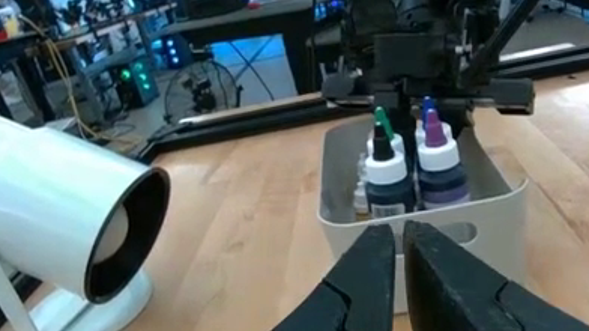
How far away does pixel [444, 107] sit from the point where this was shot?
around 389 mm
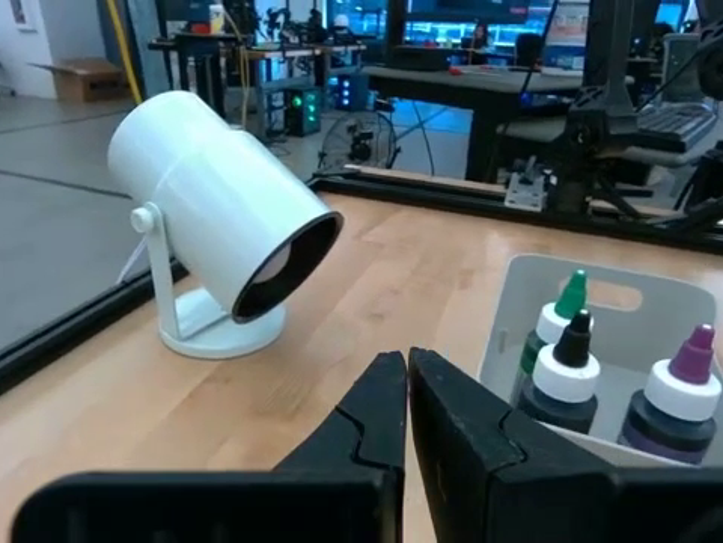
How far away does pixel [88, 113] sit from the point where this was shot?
around 5286 mm
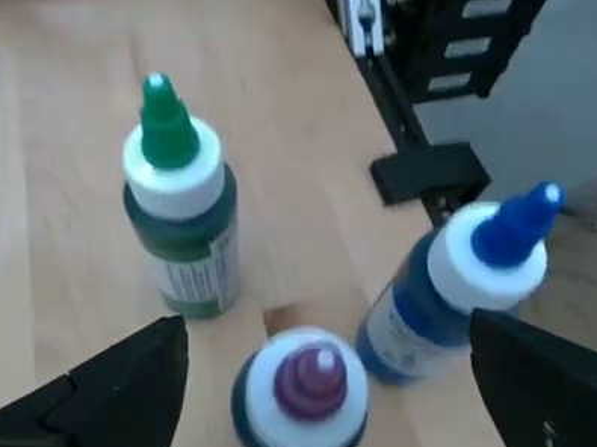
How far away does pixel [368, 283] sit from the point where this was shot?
around 215 mm
